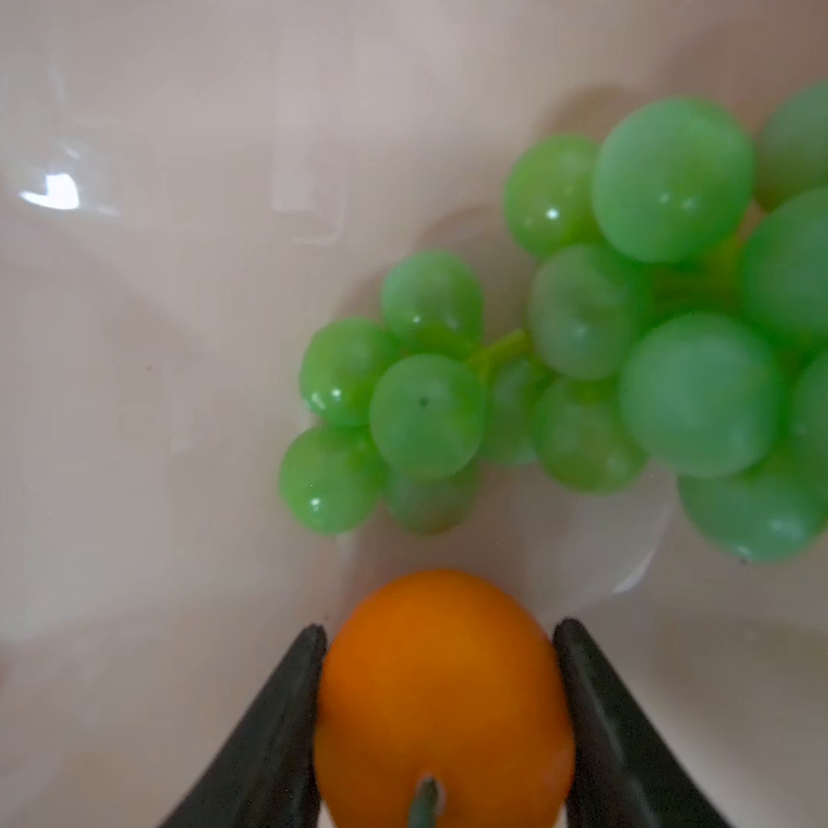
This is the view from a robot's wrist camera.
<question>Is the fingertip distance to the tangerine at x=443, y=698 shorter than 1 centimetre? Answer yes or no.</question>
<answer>No.</answer>
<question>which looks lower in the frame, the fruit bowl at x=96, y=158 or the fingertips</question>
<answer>The fingertips.</answer>
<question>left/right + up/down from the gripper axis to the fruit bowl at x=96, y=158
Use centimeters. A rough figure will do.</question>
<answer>Left: 5 centimetres; up: 8 centimetres.</answer>
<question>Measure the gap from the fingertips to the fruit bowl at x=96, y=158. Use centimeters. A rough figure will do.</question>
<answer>Around 10 centimetres.</answer>
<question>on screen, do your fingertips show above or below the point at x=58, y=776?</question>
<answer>Above.</answer>
